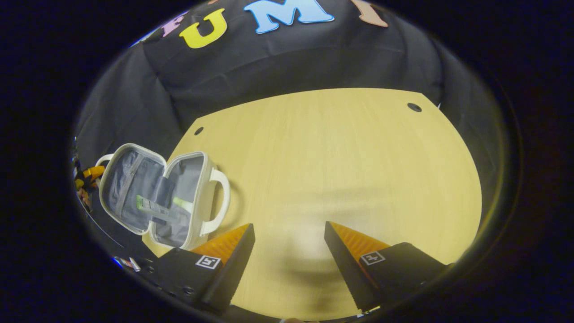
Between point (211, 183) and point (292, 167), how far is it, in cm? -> Approximately 17.9 centimeters.
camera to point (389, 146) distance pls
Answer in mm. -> The camera is 244 millimeters from point (389, 146).
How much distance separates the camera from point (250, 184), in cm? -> Looks like 29.3 centimeters.
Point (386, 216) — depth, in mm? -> Somewhere near 177 millimeters.
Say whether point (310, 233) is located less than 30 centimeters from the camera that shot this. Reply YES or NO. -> YES
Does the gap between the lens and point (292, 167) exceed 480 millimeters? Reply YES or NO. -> NO
